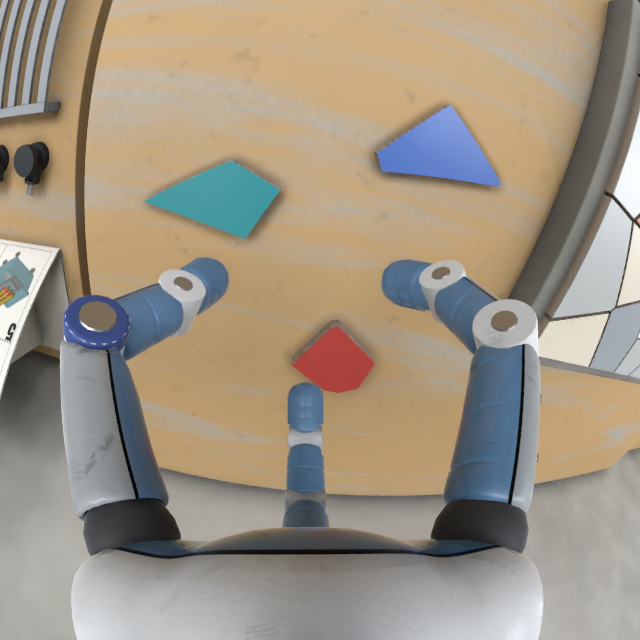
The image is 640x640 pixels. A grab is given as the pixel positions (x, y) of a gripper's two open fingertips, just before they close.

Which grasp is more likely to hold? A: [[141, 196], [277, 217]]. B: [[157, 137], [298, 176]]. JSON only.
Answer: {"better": "A", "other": "slips"}

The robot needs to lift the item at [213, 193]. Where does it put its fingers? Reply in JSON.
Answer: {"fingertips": [[187, 237], [268, 148]]}

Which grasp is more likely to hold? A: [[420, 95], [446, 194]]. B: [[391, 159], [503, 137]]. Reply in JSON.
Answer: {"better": "A", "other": "finger_hits_object"}

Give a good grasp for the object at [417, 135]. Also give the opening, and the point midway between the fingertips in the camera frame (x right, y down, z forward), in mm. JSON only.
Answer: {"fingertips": [[435, 192], [444, 86]], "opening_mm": 67, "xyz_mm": [72, -107, 160]}

